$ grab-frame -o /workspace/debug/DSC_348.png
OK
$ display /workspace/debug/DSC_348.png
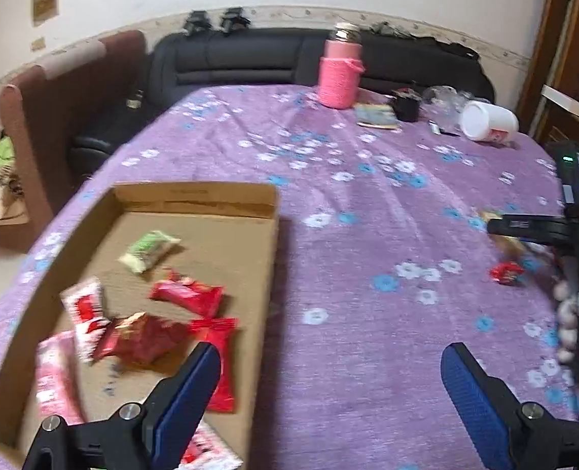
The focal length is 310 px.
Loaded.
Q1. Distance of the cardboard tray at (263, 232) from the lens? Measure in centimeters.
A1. around 32 centimeters

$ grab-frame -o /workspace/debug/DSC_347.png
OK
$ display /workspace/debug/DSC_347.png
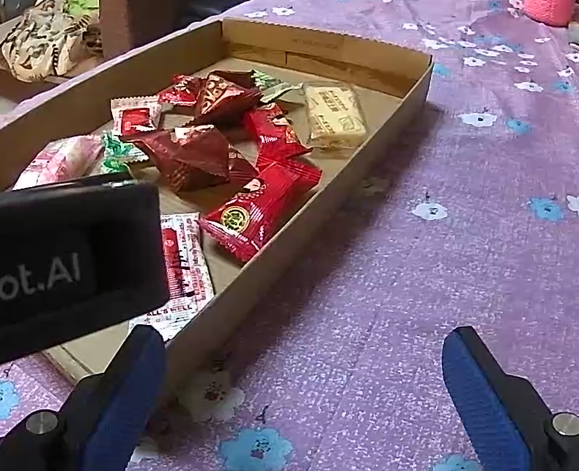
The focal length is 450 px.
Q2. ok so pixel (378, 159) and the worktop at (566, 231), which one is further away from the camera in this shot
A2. pixel (378, 159)

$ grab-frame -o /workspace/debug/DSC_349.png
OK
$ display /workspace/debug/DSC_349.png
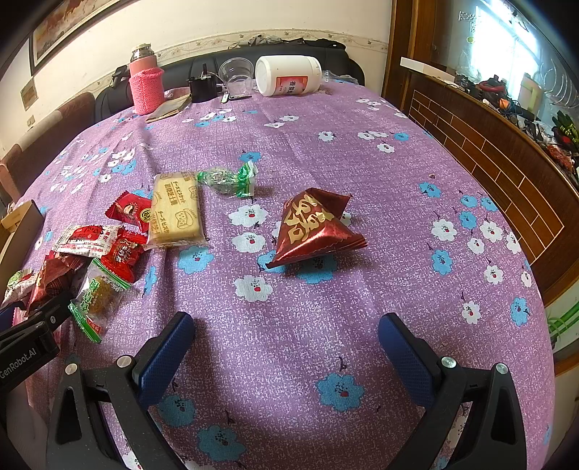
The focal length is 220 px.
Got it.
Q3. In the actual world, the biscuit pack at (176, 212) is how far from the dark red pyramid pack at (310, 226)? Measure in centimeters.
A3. around 10 centimeters

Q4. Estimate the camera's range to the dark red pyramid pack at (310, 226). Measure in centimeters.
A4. around 12 centimeters

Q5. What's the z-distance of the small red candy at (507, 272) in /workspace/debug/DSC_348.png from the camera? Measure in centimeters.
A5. around 27 centimeters

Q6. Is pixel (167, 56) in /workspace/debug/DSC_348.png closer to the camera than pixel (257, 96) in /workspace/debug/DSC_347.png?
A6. no

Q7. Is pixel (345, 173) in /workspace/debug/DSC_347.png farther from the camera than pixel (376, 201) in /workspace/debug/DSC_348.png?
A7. no

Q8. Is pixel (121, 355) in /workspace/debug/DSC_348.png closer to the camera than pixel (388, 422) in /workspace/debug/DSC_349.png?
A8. no

